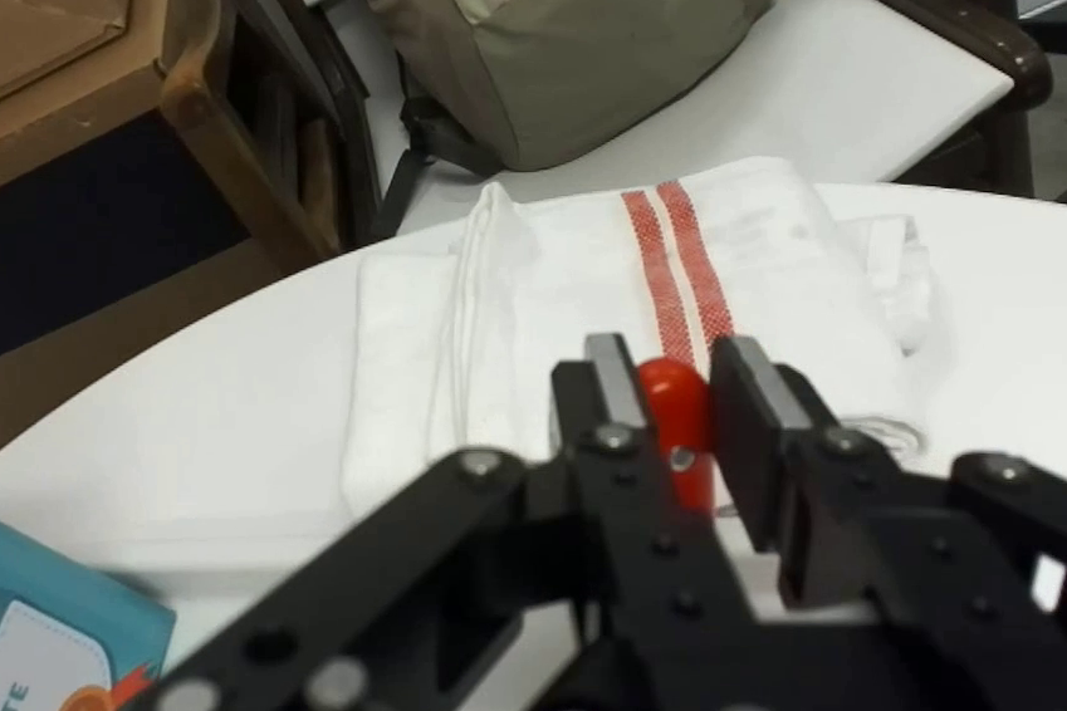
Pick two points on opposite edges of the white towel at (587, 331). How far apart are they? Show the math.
True span ≈ 20.4 cm
Endpoints: (357, 356), (929, 296)
Span in pixels = √((929 − 357)² + (356 − 296)²) = 575 px
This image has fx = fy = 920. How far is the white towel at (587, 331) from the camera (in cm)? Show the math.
Depth = focal length × true span / span in pixels = 920 × 20.4 / 575 = 32.6 cm
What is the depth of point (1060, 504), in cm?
11.4
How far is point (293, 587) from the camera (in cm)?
9.8
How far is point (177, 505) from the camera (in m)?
0.426
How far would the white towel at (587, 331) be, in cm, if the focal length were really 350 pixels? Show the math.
Depth = focal length × true span / span in pixels = 350 × 20.4 / 575 = 12.4 cm
